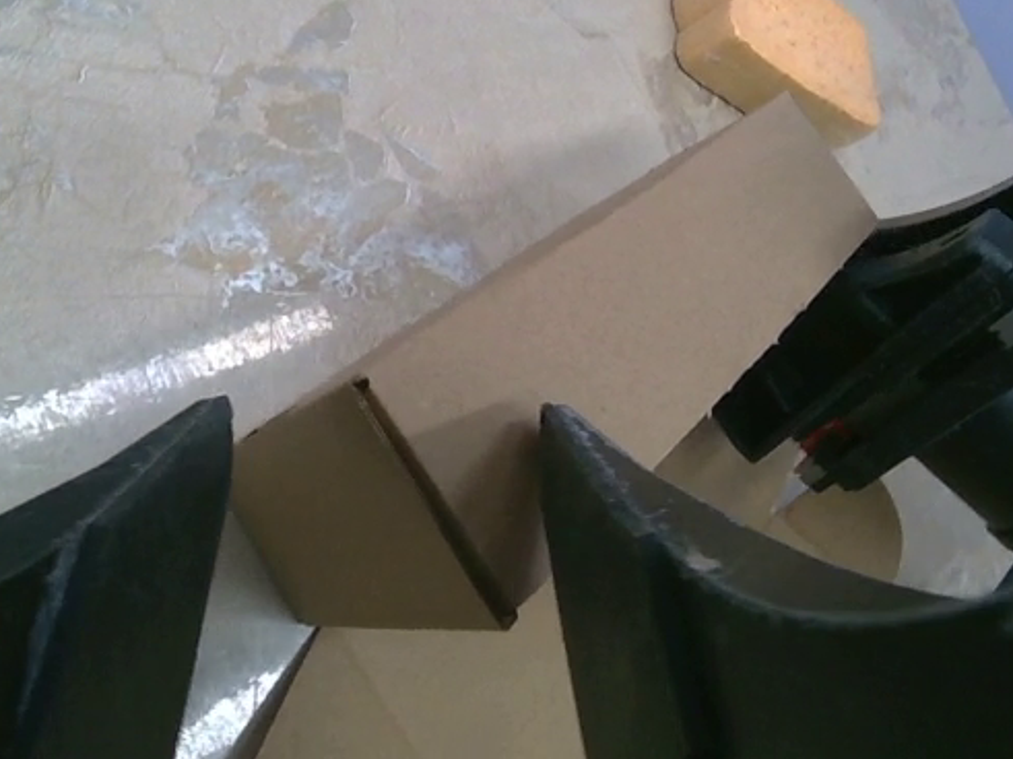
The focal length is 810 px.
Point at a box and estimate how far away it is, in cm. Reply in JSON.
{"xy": [384, 502], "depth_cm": 14.7}
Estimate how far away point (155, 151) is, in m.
0.23
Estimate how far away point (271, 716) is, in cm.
19.8
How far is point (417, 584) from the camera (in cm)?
15.2
